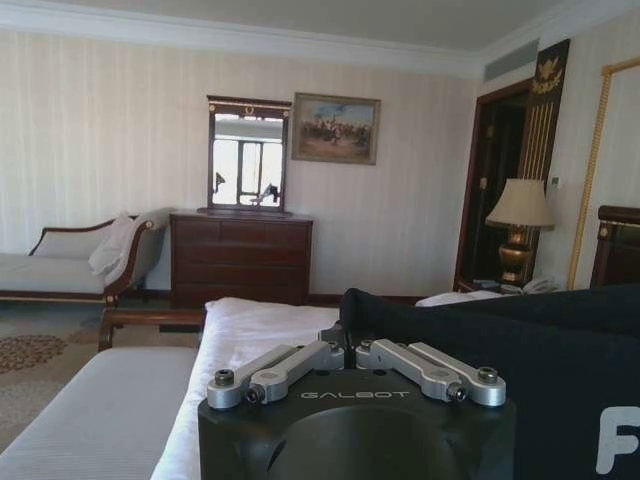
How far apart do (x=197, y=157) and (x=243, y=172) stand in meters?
0.429

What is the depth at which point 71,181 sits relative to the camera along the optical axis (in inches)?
135.23

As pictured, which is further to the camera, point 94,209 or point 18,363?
point 94,209

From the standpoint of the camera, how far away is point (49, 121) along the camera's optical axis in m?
3.330

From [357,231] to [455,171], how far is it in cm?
113.6

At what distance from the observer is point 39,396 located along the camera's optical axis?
6.759ft

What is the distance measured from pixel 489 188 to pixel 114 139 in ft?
11.196

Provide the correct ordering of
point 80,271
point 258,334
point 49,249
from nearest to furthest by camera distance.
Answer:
point 258,334
point 80,271
point 49,249

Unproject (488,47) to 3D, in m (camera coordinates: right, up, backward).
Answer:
(1.476, 1.747, -3.464)

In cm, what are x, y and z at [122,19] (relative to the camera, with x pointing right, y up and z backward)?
(-165.7, 187.6, -325.5)

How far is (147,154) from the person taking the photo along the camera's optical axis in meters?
3.482

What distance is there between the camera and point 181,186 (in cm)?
356.6

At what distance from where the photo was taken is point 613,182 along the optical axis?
7.243 ft

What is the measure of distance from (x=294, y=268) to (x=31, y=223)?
2.362 m

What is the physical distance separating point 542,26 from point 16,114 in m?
4.213

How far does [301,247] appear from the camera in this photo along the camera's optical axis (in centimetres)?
332.3

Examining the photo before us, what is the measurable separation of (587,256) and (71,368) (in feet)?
10.439

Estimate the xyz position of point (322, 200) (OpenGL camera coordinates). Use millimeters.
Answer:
(9, 422, -3756)

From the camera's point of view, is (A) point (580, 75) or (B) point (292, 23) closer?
(A) point (580, 75)

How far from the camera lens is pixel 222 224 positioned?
3.199 metres

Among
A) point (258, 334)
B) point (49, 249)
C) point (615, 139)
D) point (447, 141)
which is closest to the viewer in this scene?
point (258, 334)

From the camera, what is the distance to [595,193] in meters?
2.328
